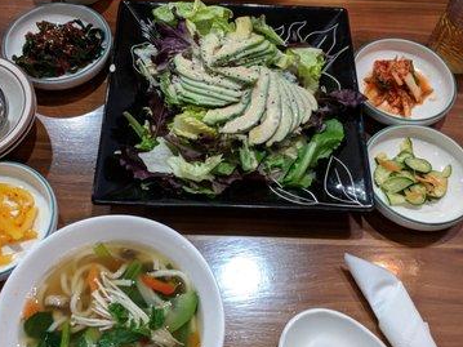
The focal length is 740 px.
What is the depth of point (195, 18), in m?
0.83
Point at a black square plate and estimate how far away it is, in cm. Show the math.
Pixel: (330, 173)
Endpoints: (103, 116), (361, 121)
Size in the image = √((361 - 103)² + (121 - 116)²) = 258 px
Real size ≈ 27.0 cm
Depth = focal length · real size / size in the image = 740 · 27.0 / 258 = 77.4 cm
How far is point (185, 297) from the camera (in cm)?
66.1
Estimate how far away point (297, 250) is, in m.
0.74
